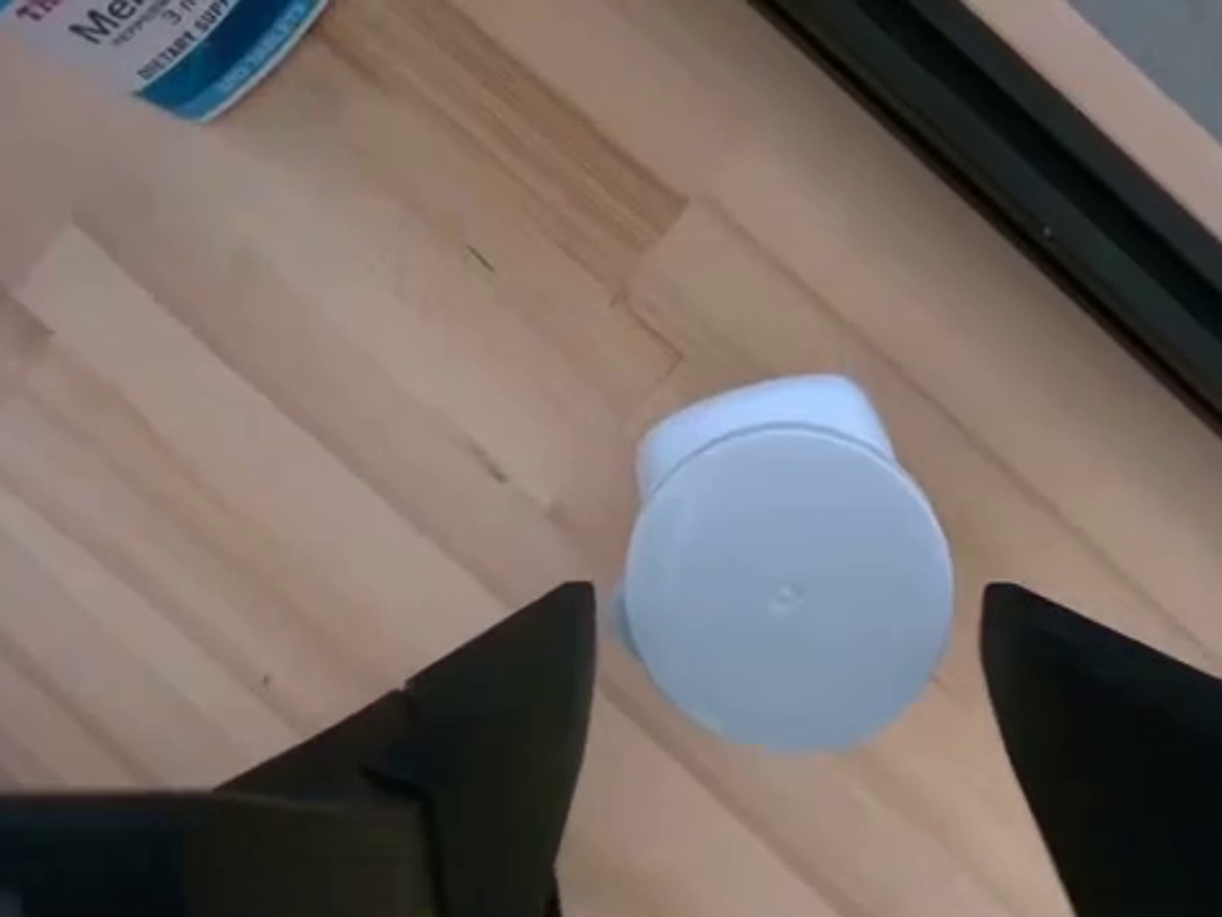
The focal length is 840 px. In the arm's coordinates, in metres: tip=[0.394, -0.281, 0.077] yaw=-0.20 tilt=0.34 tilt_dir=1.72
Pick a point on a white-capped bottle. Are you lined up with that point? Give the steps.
White-capped bottle: at (784, 587)
Where the gripper would land: (800, 611)
Offset right in the picture ~ -0.002 m
Offset up in the picture ~ 0.005 m
Picture right, in the arm's axes = (cos(yaw), sin(yaw)) = (cos(-0.20), sin(-0.20)) = (0.980, -0.199)
Picture up, in the arm's axes = (-sin(yaw), cos(yaw)) = (0.199, 0.980)
Move = offset right * picture right + offset up * picture up = -0.002 * (0.980, -0.199) + 0.005 * (0.199, 0.980) = (-0.001, 0.005) m
New position = tip + move = (0.394, -0.281) + (-0.001, 0.005) = (0.393, -0.276) m
Length of the move = sqrt((-0.001)**2 + 0.005**2) = 0.005 m
Lined up (within 0.02 m)? 0.005 < 0.02, so yes
